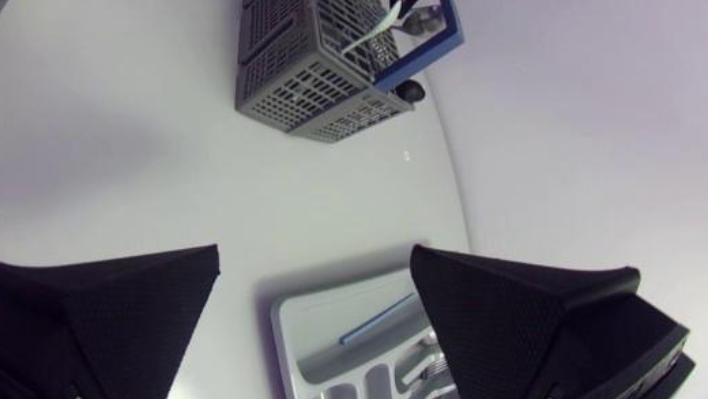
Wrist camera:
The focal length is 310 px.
[request] Less than 13 cm between the lens and the point at (282, 176)? (yes/no)
[reply] no
[request] How far does the point at (582, 196) sit from the point at (471, 195)? Measure in centimetres. Tell me briefly.
[reply] roughly 29.0 cm
[request] The point at (582, 196): how much farther than the point at (342, 174)? Measure in centimetres. Tell me briefly.
[reply] Approximately 18.6 cm.
